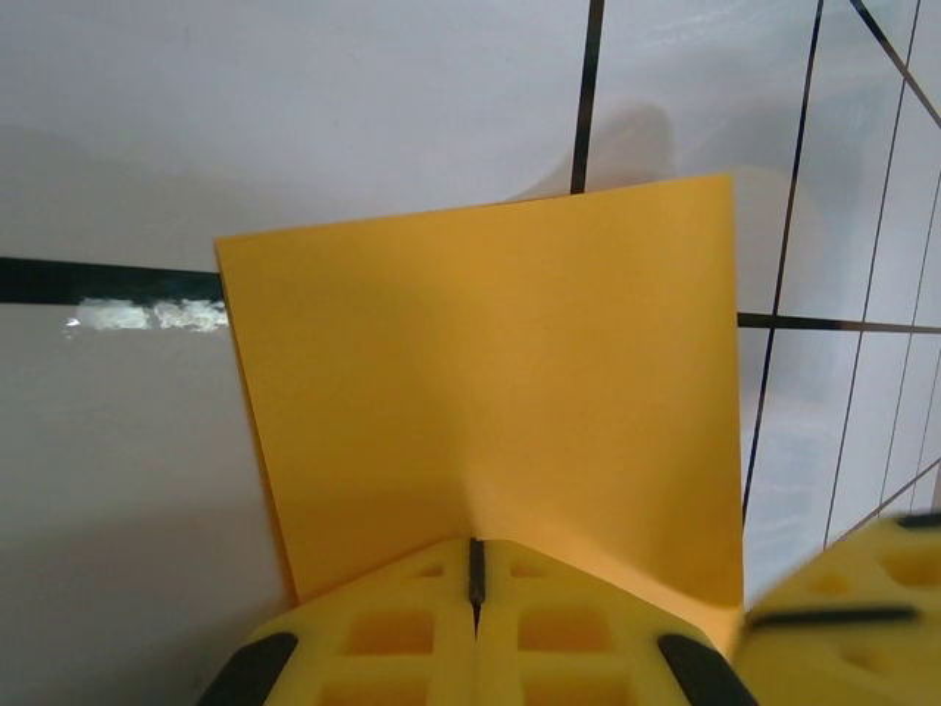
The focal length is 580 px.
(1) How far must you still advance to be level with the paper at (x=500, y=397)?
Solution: 0.012 m
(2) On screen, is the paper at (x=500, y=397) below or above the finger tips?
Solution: above
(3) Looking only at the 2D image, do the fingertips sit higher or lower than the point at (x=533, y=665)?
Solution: higher
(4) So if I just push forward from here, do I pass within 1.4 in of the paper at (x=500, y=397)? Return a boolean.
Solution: true
